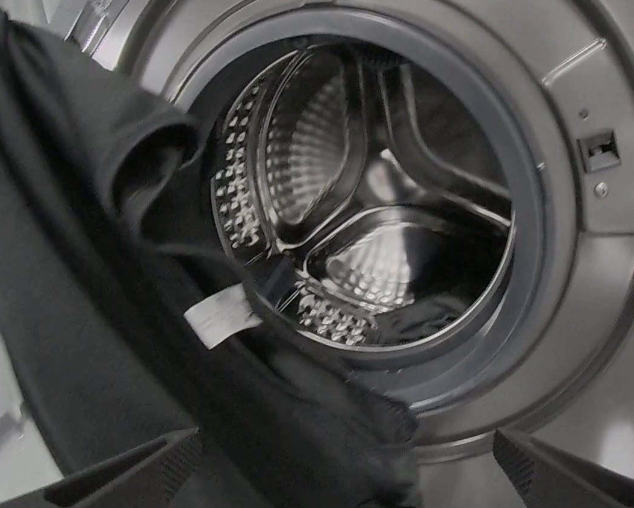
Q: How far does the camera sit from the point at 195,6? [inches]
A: Estimated at 7.5 inches.
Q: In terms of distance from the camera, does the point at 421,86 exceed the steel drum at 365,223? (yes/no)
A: no
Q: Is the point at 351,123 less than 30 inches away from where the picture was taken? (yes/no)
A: yes
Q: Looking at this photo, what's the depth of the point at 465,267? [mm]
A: Depth: 467 millimetres.
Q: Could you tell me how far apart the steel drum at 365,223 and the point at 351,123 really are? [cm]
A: Estimated: 16.1 centimetres.
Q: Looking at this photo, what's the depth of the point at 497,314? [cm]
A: It's 18.7 centimetres away.
